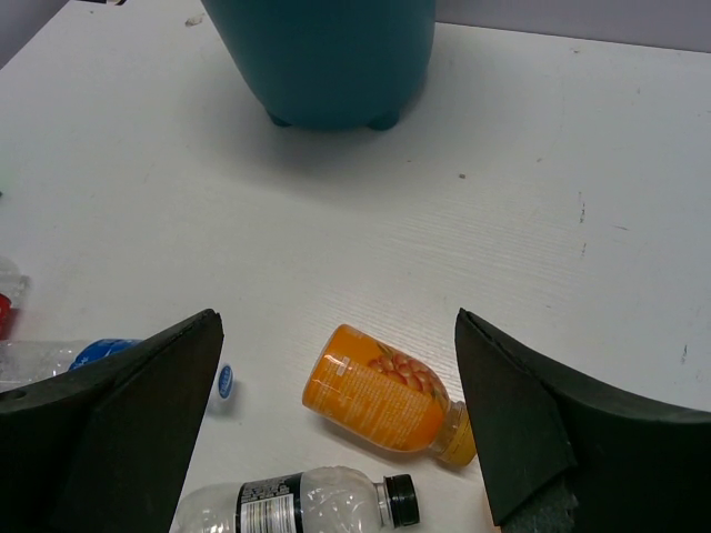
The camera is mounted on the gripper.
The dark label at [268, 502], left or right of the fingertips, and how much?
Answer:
left: 47 millimeters
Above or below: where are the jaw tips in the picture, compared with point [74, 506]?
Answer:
above
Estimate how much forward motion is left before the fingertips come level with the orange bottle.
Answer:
approx. 35 millimeters
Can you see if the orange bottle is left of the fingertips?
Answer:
no
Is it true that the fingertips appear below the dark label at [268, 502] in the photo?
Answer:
no
